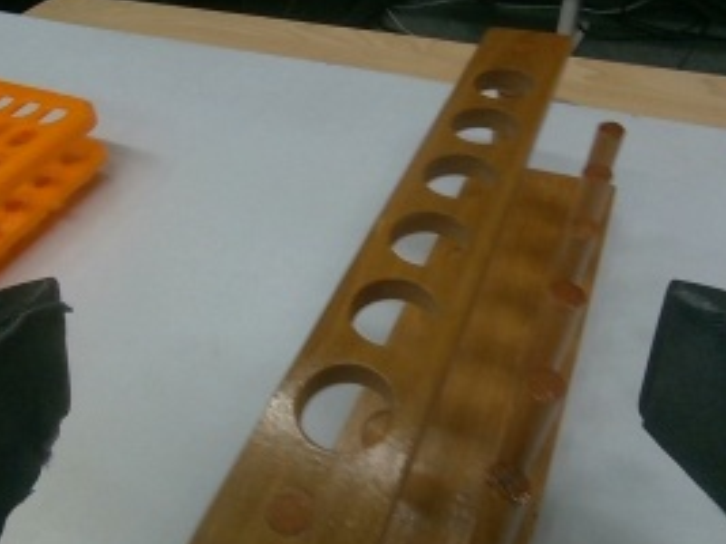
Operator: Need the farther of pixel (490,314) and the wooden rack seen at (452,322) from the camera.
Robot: pixel (490,314)
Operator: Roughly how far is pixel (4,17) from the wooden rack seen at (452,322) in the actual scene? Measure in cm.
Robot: approximately 59.0 cm
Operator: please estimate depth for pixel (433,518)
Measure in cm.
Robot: approximately 18.8 cm
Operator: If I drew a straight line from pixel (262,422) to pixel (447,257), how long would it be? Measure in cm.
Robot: approximately 7.2 cm
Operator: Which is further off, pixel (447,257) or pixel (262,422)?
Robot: pixel (447,257)
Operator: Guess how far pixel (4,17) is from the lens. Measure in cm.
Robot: approximately 53.2 cm
